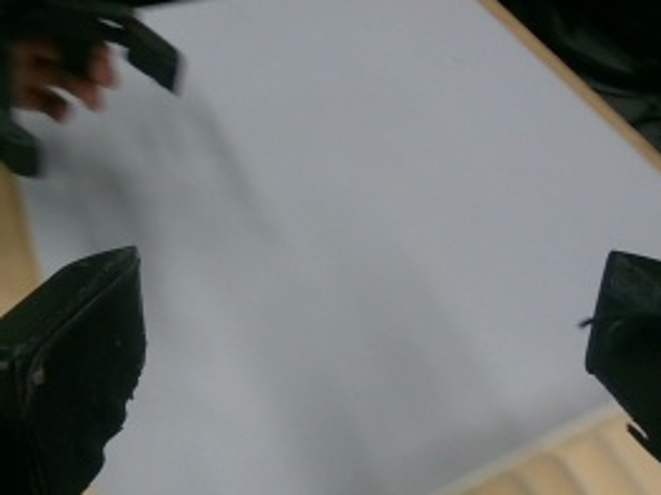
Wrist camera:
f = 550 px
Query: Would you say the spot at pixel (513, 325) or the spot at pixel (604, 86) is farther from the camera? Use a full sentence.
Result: Of the spot at pixel (513, 325) and the spot at pixel (604, 86), the more remote from the camera is the spot at pixel (604, 86).
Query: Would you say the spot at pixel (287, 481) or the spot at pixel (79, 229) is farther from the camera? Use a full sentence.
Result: Of the spot at pixel (287, 481) and the spot at pixel (79, 229), the more remote from the camera is the spot at pixel (79, 229).
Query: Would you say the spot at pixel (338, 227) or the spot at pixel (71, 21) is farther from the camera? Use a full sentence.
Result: Of the spot at pixel (338, 227) and the spot at pixel (71, 21), the more remote from the camera is the spot at pixel (338, 227).
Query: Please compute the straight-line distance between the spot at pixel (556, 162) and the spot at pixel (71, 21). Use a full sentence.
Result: The direct distance between the spot at pixel (556, 162) and the spot at pixel (71, 21) works out to 15.2 inches.
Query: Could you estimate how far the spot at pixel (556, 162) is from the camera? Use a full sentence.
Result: The picture puts the spot at pixel (556, 162) at a depth of 18.7 inches.
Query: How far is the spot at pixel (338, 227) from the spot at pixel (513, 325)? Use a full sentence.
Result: The distance from the spot at pixel (338, 227) to the spot at pixel (513, 325) is 5.6 inches.
